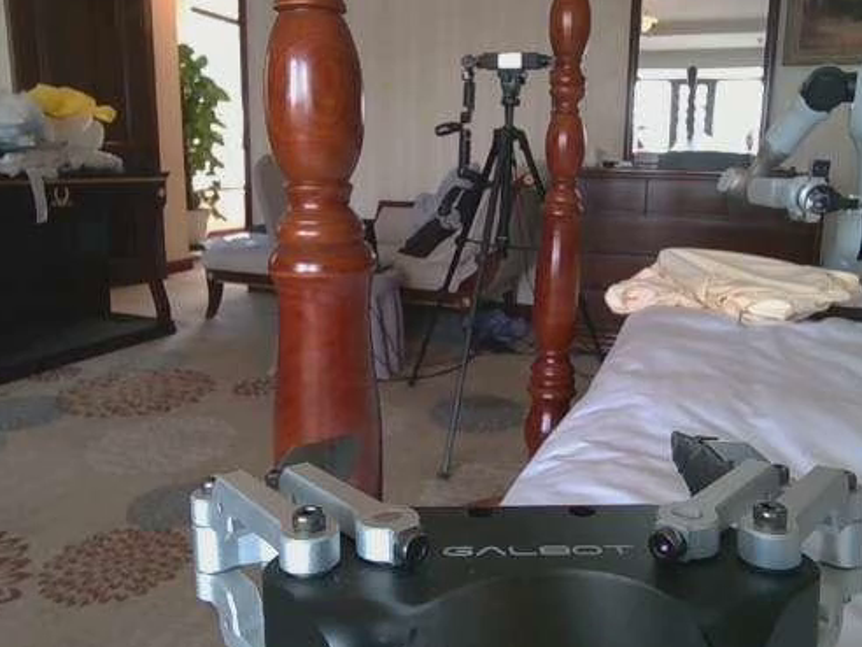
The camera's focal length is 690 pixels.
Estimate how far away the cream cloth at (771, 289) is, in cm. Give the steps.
Real span ~ 45.8 cm
Opposite edges: (631, 278), (858, 297)
Span in pixels = sqrt((858 - 631)**2 + (297 - 278)**2) = 228 px
Distance from the camera = focal length * real span / span in pixels = 690 * 45.8 / 228 = 138.6 cm
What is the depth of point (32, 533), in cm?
165.4
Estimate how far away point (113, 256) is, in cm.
366.1
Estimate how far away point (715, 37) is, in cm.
335.8
